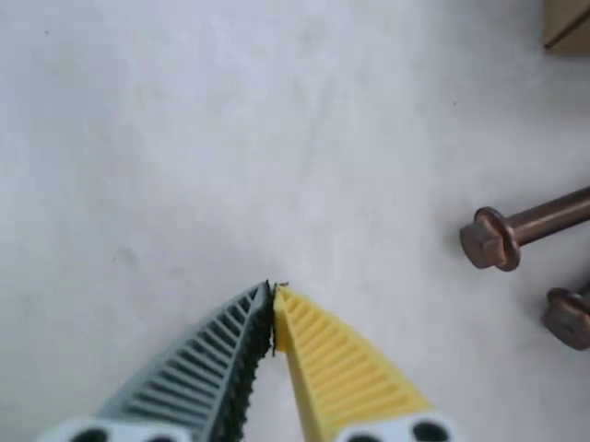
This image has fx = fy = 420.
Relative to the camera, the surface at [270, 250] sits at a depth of 15 cm.
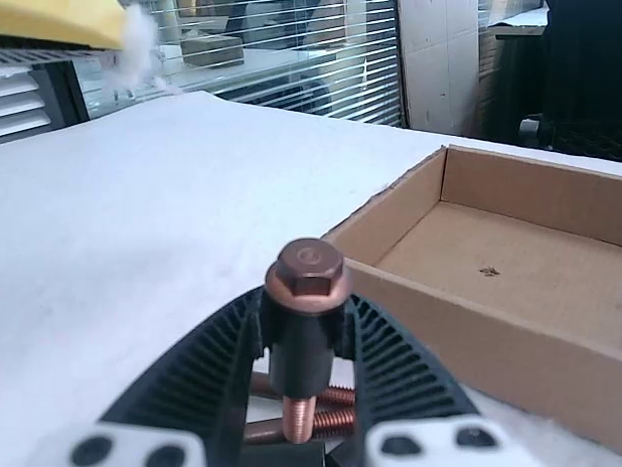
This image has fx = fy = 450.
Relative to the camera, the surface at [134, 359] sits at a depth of 23 cm.
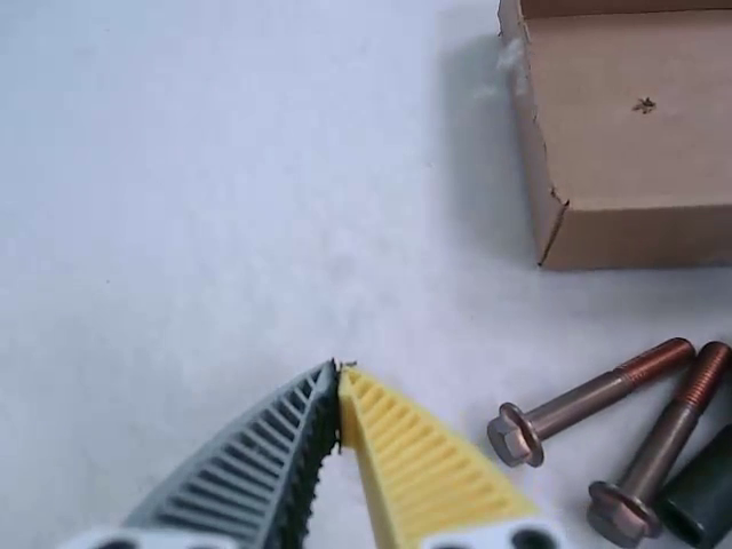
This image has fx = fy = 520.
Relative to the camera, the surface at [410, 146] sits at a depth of 24 cm.
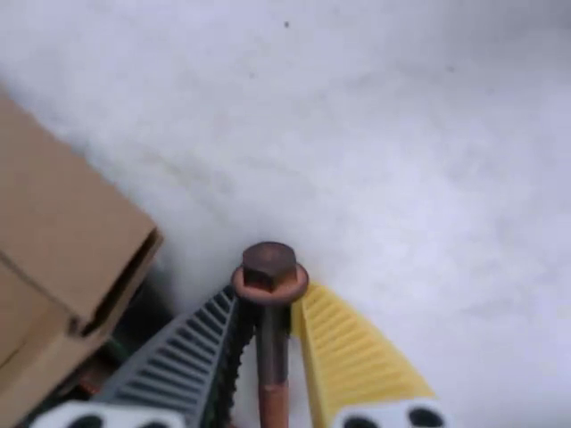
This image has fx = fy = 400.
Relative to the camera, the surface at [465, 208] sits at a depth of 11 cm.
